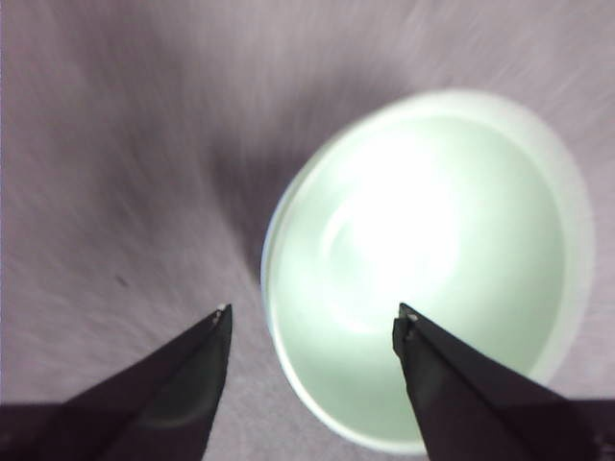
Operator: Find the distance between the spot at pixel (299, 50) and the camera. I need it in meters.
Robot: 0.252
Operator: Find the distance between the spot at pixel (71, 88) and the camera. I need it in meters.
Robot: 0.226
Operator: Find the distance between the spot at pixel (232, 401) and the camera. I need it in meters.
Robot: 0.236
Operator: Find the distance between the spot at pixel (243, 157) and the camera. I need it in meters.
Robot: 0.243
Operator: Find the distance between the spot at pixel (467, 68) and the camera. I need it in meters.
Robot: 0.272
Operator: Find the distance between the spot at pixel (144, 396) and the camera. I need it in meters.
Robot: 0.081
